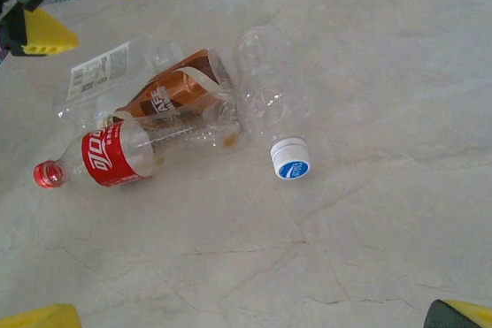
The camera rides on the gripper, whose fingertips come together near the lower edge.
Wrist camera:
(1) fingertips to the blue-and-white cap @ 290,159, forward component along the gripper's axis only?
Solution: 19.4 centimeters from the fingertips.
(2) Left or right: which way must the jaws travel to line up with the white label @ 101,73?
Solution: Hmm, left.
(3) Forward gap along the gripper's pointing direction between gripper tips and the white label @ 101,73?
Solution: I'd say 36.8 centimeters.
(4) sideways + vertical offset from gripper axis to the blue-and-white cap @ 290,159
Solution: Move 3.2 centimeters right and 3.0 centimeters down.
